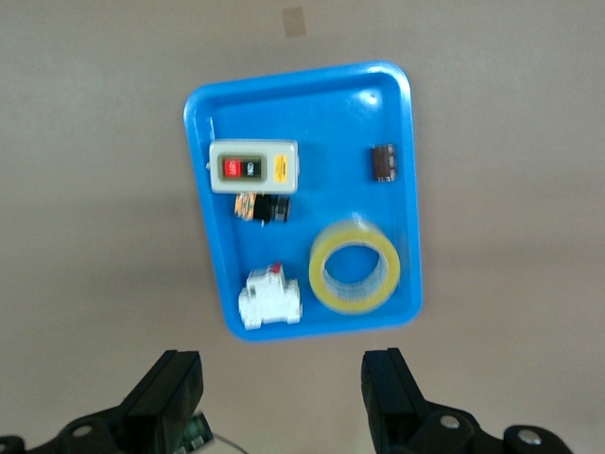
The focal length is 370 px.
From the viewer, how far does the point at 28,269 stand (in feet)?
1.667

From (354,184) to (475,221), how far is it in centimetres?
16.9

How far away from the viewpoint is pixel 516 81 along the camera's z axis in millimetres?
438

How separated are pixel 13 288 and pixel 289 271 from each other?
0.394m

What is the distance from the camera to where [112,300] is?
1.706 feet

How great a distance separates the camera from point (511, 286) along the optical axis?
1.669 ft

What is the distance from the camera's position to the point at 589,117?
1.470ft

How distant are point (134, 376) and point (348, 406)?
330mm

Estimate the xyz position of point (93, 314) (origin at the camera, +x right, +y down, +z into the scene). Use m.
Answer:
(-0.307, 0.121, 0.526)

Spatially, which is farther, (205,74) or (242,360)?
(242,360)

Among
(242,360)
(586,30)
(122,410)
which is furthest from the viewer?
(242,360)

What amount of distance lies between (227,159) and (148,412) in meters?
0.320

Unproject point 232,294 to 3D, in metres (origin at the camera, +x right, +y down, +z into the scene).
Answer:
(-0.097, 0.084, 0.483)

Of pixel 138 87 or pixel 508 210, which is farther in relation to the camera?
pixel 508 210

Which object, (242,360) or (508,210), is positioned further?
(242,360)

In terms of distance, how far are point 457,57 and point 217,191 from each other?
12.77 inches

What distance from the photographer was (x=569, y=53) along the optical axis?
42.9 cm

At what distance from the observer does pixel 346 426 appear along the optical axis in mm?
574

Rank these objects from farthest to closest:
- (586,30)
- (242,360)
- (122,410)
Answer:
1. (242,360)
2. (586,30)
3. (122,410)

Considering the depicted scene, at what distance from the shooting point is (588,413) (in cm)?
56.3

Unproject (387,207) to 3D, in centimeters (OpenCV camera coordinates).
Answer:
(10.7, -3.1, 48.0)

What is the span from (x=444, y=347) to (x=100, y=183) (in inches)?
20.87

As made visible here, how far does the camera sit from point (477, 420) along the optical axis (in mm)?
569
